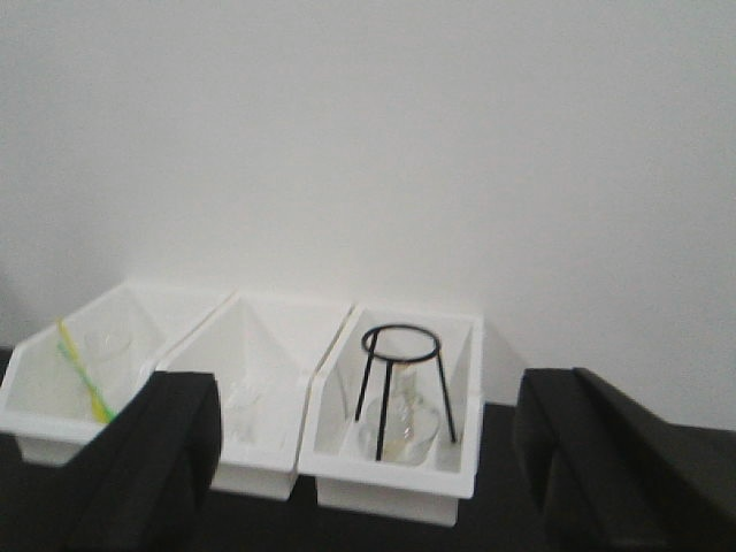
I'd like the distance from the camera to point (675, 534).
73 mm
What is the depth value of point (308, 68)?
620 mm
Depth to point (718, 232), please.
594 mm
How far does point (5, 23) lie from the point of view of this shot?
674 mm
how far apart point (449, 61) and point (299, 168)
202 mm
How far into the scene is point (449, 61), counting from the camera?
591 mm
